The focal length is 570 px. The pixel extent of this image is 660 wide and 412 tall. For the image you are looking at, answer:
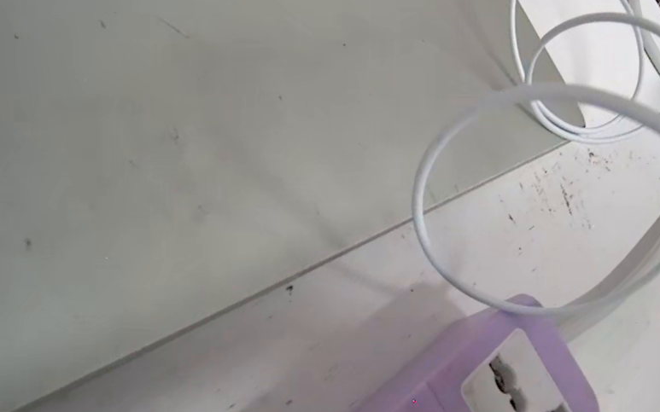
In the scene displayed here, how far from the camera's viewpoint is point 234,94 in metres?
0.178

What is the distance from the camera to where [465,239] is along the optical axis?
21.5 cm

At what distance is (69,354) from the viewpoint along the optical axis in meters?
0.130

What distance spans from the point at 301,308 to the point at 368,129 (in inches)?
2.47

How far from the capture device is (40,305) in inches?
5.21

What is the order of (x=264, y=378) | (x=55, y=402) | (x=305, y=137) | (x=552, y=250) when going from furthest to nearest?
(x=552, y=250) → (x=305, y=137) → (x=264, y=378) → (x=55, y=402)

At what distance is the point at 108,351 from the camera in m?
0.134

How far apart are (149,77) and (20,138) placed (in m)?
0.036

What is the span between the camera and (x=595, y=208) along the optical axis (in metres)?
0.264

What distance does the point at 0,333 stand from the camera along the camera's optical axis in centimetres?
12.7

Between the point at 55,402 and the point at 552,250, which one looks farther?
the point at 552,250

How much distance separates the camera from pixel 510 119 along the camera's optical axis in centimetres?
23.9

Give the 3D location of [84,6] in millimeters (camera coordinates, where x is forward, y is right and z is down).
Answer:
(168, -62, -48)

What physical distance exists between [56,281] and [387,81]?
124 mm

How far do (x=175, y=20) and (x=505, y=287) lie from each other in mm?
141

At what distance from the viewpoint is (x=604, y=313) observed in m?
0.234

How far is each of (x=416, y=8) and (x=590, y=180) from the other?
4.60 inches

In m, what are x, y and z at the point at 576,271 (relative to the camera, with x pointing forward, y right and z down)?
(0.238, 0.109, 0.027)

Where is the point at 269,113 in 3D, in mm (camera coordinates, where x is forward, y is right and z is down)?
(181, -16, -25)

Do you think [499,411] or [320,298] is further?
[320,298]

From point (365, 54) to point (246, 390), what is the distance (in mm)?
118

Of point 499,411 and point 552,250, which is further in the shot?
point 552,250

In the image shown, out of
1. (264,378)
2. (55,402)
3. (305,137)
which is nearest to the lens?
(55,402)
